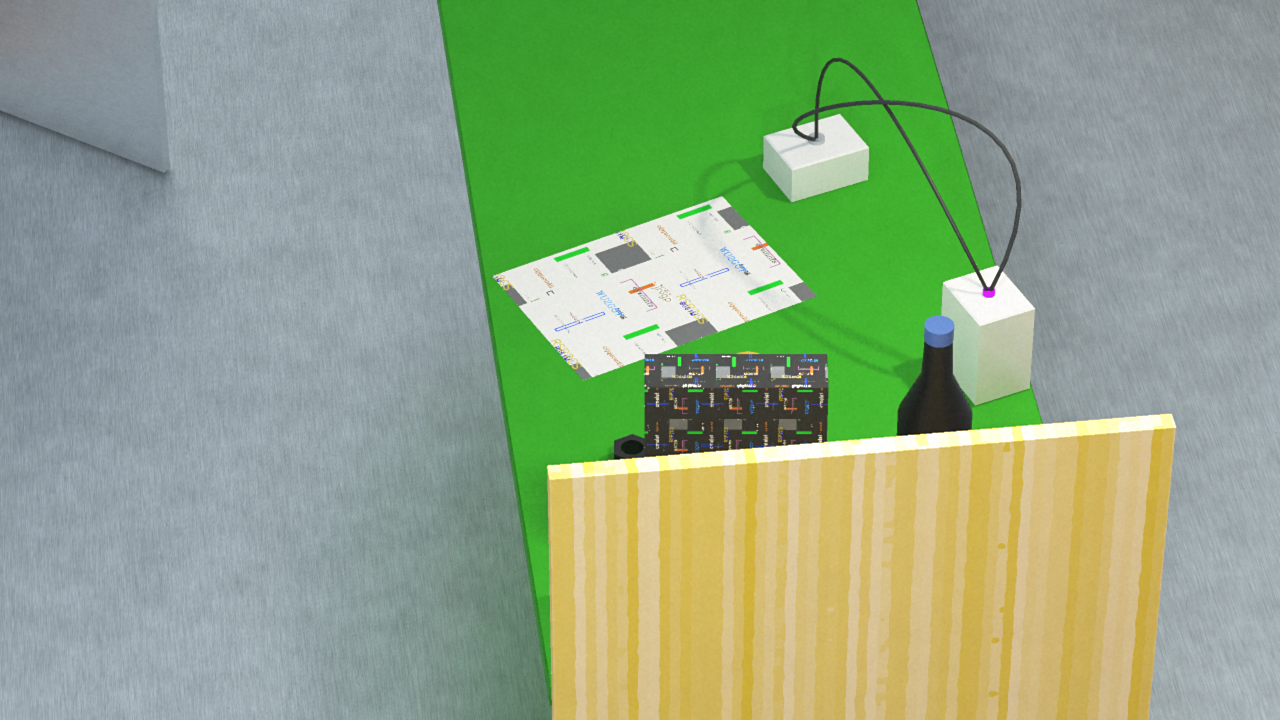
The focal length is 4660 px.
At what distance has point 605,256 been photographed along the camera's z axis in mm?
5237

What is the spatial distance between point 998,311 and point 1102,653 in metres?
0.544

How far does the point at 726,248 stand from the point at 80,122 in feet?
4.919

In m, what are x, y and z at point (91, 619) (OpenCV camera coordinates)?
(-0.673, 0.318, 5.720)

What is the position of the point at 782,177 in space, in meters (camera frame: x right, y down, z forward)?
(0.162, -0.208, 5.314)

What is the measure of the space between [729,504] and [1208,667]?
4.699 feet

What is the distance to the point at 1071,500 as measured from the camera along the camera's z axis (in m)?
4.424

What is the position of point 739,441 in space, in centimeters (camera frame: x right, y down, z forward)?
(10.0, 8.2, 466.8)

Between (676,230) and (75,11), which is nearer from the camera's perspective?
(676,230)

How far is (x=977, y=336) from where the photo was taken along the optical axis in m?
4.975

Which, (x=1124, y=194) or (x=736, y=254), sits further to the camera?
(x=1124, y=194)

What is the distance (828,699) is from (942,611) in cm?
15.0

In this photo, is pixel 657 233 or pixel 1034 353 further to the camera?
pixel 1034 353

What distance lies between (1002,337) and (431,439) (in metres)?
1.198

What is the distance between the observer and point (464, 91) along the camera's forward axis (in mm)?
5480

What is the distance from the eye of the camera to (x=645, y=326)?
16.863ft

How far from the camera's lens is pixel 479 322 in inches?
242.76

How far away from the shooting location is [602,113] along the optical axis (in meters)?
5.446

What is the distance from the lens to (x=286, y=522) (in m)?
5.858

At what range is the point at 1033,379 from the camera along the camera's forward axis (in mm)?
6073

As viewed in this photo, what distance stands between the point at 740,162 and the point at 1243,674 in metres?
0.905
